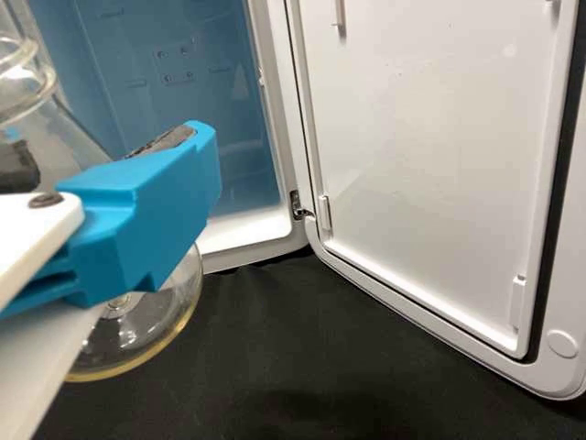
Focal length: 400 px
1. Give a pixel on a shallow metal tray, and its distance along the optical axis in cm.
I can't answer that: there isn't a shallow metal tray in the photo.
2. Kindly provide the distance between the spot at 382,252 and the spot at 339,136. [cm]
The distance is about 10.3 centimeters.
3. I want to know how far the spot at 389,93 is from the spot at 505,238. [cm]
Estimated: 11.4 centimeters.
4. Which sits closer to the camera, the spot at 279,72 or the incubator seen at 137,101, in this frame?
I'd say the spot at 279,72.
